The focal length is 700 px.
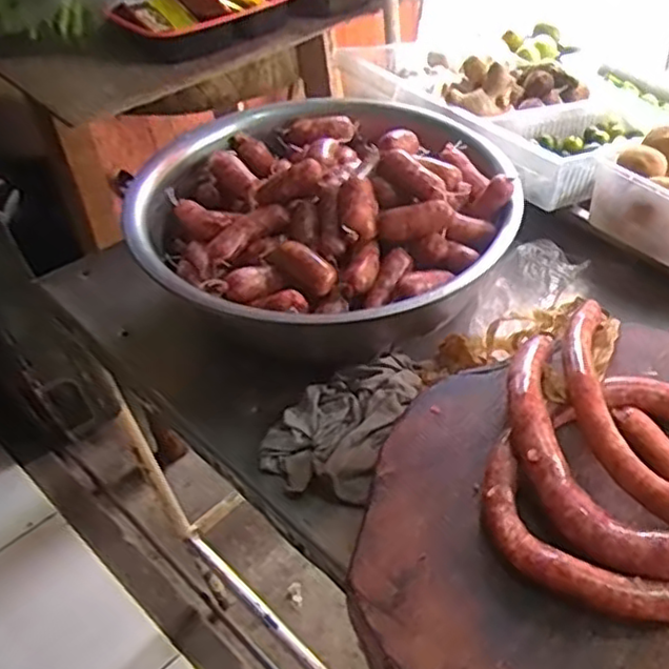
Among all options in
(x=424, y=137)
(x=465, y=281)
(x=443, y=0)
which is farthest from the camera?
(x=443, y=0)

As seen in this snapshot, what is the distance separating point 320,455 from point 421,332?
6.03 inches

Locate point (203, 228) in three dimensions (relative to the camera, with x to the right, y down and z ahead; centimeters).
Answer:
(-11.3, -10.1, 71.1)

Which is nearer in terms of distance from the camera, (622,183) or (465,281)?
(465,281)

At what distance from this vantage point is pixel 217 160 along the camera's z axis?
2.587 feet

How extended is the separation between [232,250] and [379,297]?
0.140 meters

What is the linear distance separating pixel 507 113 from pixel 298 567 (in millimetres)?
916

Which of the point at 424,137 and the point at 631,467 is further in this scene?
the point at 424,137

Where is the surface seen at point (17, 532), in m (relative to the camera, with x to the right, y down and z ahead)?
(-0.528, 0.349, 1.412)

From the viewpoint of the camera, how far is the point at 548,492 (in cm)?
44.0

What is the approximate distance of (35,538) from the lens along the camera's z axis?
1.402m

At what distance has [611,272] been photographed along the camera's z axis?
784 millimetres

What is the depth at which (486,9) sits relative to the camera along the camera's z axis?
1.852 metres

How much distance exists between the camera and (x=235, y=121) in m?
0.822

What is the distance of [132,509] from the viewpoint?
4.870 ft

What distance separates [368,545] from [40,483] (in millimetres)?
1233

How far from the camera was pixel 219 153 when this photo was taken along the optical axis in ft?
2.597

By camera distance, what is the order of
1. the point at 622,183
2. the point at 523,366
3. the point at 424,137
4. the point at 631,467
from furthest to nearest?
the point at 424,137 > the point at 622,183 > the point at 523,366 > the point at 631,467

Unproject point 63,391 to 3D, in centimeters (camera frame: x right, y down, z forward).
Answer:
(-49.2, 11.0, 152.0)

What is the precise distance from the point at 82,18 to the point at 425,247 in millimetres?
524

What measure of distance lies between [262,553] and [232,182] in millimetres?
827

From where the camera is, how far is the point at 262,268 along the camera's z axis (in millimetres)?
651

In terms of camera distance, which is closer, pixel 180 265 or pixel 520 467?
pixel 520 467
